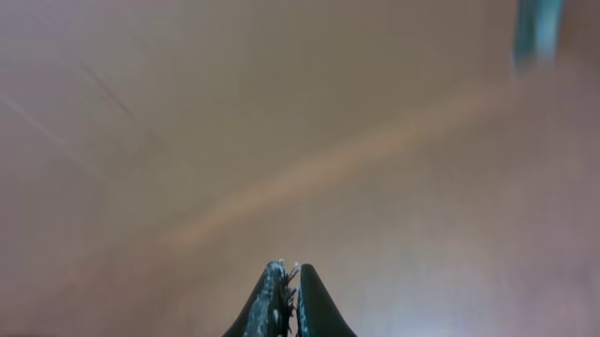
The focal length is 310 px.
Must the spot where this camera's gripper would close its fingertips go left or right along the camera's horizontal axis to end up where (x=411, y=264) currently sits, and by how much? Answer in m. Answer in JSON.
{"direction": "right", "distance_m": 0.156}

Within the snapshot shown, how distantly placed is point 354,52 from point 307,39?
0.281 feet

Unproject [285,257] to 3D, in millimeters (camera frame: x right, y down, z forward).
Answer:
(-20, 151, 506)

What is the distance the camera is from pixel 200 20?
435 millimetres

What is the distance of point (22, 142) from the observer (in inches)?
20.04

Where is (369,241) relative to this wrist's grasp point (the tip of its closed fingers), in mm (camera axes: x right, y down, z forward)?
(111, 78, 369)

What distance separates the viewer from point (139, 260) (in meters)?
0.652

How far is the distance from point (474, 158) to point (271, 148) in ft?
1.168

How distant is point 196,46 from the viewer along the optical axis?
45.8 cm

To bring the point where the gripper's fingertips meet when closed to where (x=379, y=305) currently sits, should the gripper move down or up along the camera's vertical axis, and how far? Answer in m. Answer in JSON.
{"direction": "down", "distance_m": 0.147}

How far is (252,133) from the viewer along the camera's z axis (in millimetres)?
574

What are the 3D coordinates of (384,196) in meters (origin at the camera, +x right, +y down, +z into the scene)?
(0.145, 0.048, 0.506)

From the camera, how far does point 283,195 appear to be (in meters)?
0.604

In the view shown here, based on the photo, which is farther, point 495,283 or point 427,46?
point 427,46

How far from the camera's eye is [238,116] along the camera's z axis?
54.6 cm

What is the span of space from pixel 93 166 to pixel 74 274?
0.332 metres

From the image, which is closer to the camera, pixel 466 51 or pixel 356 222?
pixel 356 222

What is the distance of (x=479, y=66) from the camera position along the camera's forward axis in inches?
22.26

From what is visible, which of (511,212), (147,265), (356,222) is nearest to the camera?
(511,212)

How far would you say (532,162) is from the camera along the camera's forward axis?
0.439 metres

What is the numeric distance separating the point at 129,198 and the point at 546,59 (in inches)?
33.46

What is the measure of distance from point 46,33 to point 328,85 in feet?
1.382

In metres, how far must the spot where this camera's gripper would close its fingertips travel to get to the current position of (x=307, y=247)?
0.419

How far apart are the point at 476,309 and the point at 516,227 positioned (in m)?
0.122

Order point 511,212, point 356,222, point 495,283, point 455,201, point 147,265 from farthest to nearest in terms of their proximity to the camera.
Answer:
point 147,265
point 356,222
point 455,201
point 511,212
point 495,283

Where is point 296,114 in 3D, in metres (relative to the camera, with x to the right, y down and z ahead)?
(-0.001, -0.097, 0.564)

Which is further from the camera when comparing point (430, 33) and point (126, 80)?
point (430, 33)
